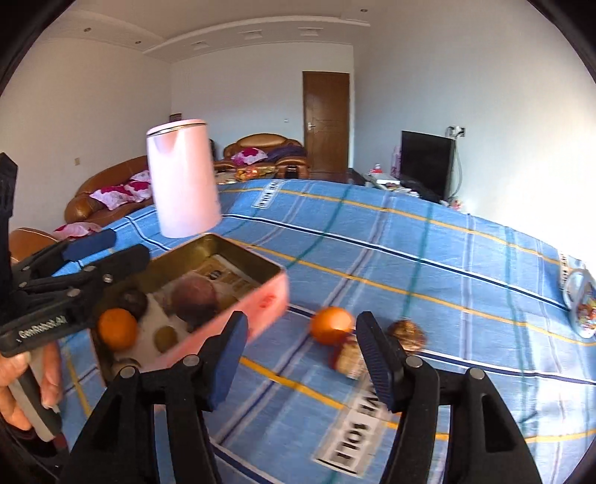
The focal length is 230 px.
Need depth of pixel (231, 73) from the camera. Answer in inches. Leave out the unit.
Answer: 120.8
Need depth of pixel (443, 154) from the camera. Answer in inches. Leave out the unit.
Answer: 47.7
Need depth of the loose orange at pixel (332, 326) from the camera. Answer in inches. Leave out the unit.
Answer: 7.3
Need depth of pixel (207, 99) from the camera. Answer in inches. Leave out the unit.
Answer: 129.4
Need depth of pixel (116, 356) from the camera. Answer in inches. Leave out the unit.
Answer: 6.4
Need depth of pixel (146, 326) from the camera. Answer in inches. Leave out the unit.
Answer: 8.1
